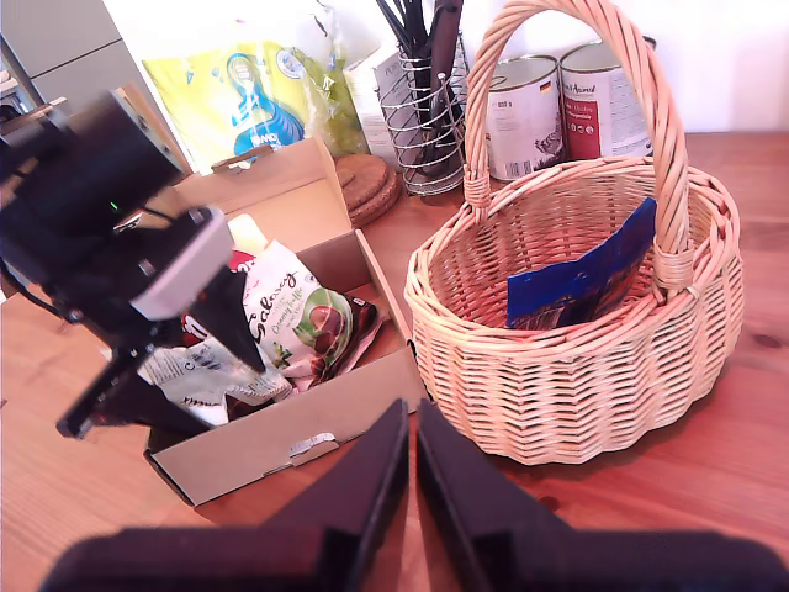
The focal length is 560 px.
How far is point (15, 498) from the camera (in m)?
0.477
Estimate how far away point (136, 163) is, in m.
0.306
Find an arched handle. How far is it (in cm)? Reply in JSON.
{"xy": [607, 21], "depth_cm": 25.8}
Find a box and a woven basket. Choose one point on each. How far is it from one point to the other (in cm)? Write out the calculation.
Box: at (291, 194), depth ≈ 69.9 cm
Woven basket: at (571, 394), depth ≈ 30.9 cm
Gap in the image plane ≈ 29.7 cm
Depth gap = 69.9 - 30.9 = 39.0 cm
Distance = √(gap in the image plane² + depth gap²) = √(29.7² + 39.0²) = 49.0 cm
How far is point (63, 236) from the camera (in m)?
0.308
